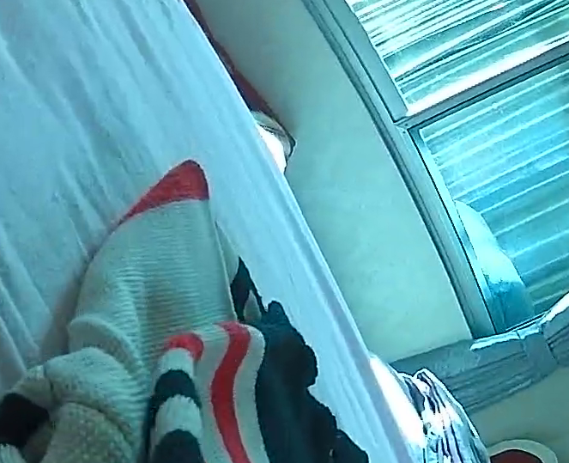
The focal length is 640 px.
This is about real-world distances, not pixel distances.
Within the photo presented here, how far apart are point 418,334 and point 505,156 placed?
0.646m

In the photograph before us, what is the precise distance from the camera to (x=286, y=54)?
183.4cm

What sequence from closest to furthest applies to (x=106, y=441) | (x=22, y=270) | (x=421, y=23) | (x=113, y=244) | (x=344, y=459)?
1. (x=106, y=441)
2. (x=22, y=270)
3. (x=113, y=244)
4. (x=344, y=459)
5. (x=421, y=23)

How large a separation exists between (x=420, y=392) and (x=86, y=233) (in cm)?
143.5

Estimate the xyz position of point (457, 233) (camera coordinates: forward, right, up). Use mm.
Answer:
(2008, 555, 11)

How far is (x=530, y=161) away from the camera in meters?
1.976

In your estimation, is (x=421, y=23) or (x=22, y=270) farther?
(x=421, y=23)

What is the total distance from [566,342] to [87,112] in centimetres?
200.5

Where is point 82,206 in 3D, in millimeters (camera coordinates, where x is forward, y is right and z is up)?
(210, -67, 9)

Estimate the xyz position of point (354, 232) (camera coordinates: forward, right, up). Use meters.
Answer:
(1.976, 0.215, 0.002)

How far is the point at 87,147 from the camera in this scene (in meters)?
0.231

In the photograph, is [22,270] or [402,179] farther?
[402,179]

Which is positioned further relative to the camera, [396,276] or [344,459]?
[396,276]

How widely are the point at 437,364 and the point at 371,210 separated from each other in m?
0.539

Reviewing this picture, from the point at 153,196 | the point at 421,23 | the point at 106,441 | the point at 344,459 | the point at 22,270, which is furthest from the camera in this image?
the point at 421,23

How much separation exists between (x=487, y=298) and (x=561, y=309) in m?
0.262

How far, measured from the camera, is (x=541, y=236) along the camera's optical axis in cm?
204.6

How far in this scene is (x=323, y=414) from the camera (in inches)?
12.94

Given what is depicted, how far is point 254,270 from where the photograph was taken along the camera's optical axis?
35.0 centimetres

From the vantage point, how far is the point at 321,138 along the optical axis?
1.902 meters

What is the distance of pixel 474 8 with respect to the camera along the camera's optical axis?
6.177ft

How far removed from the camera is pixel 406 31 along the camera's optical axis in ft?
6.340

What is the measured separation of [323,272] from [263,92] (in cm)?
139.9
